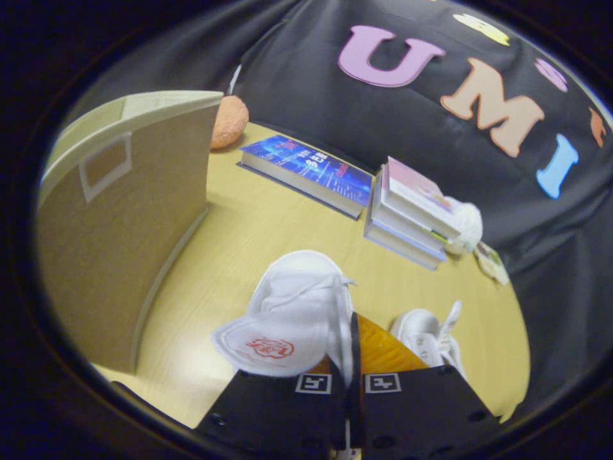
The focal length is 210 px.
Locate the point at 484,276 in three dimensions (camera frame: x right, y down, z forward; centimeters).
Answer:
(44.7, 13.7, 37.8)

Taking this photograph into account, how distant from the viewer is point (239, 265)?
0.784ft

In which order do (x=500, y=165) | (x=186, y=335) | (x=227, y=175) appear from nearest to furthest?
(x=186, y=335)
(x=227, y=175)
(x=500, y=165)

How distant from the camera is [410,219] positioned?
319mm

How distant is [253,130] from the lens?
0.55 meters

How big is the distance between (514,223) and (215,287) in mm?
972

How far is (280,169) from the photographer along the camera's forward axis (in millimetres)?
358

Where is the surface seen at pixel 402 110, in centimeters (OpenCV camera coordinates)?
(27.2, -43.4, 50.1)

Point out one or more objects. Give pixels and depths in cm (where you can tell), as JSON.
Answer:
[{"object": "tan storage box", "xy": [119, 237]}, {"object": "orange fuzzy ball", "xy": [228, 122], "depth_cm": 35.4}, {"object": "blue book", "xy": [311, 168], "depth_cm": 39.3}, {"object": "white shoe", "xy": [292, 307]}, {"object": "wooden table", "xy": [240, 242], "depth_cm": 26.4}]

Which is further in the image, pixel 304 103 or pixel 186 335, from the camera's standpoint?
pixel 304 103

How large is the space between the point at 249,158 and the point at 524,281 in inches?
47.19

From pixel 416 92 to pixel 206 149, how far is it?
62.4 centimetres

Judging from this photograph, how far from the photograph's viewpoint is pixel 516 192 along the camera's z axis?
0.46m

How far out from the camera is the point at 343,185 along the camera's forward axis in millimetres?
385

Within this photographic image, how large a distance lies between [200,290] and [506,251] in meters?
1.04

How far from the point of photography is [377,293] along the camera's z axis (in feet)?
0.87

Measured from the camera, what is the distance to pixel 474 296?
0.31 meters

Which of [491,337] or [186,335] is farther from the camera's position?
[491,337]
